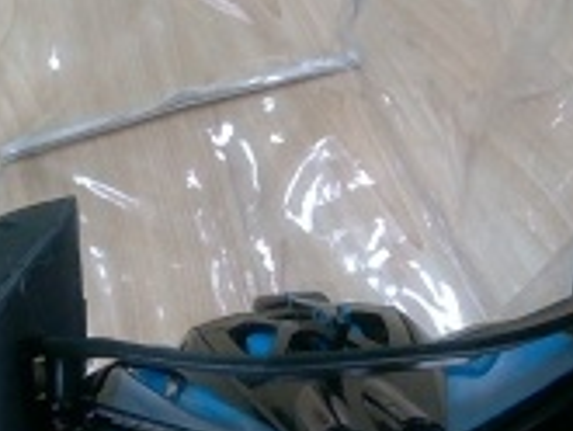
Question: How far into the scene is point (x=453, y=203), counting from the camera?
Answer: approx. 363 mm

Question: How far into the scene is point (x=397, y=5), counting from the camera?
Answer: approx. 449 mm

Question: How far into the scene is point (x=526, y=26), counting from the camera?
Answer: approx. 436 mm

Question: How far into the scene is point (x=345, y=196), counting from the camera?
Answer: approx. 367 mm

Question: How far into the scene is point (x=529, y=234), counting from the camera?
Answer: approx. 351 mm

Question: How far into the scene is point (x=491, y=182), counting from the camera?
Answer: approx. 370 mm

